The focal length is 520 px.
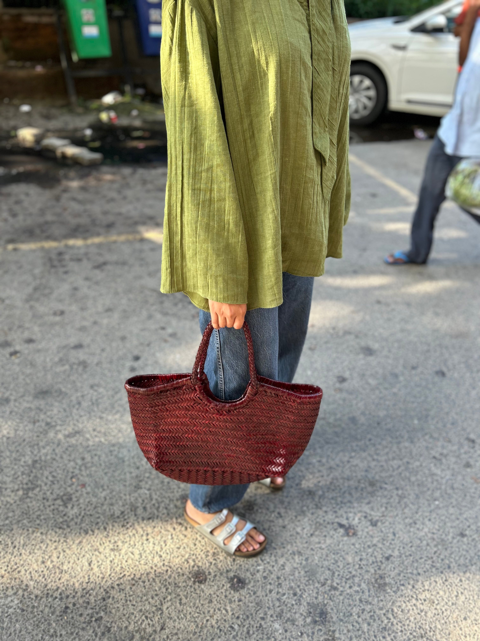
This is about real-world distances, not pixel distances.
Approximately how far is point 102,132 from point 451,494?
6309 millimetres

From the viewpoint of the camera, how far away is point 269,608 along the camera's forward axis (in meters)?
1.66

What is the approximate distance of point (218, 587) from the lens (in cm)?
171

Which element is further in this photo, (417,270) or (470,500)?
(417,270)

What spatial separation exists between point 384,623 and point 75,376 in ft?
5.72

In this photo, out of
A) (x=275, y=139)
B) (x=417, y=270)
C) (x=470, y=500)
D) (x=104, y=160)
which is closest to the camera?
(x=275, y=139)

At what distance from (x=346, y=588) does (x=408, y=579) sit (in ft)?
0.73

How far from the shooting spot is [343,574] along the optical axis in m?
1.77

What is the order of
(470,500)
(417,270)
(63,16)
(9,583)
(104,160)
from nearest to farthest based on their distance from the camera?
(9,583) < (470,500) < (417,270) < (104,160) < (63,16)

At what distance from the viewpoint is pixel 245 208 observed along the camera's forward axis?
130 cm

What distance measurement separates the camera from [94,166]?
18.2 ft

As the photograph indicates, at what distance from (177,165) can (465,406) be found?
1967 millimetres

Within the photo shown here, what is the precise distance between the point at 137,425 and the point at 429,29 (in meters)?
7.01

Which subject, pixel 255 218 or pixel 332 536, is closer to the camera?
pixel 255 218

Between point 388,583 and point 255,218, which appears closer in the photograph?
point 255,218

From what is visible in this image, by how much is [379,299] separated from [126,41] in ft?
26.8

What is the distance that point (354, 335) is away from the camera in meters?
3.00

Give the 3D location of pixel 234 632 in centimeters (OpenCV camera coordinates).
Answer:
(-2, 96, 159)

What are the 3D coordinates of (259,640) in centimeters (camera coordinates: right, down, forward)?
(6, 97, 157)

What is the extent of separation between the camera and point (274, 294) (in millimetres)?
1335

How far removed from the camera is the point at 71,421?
7.67 feet

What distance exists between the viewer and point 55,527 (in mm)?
1882

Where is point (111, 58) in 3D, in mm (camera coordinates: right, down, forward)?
(-2274, -4634, 9164)
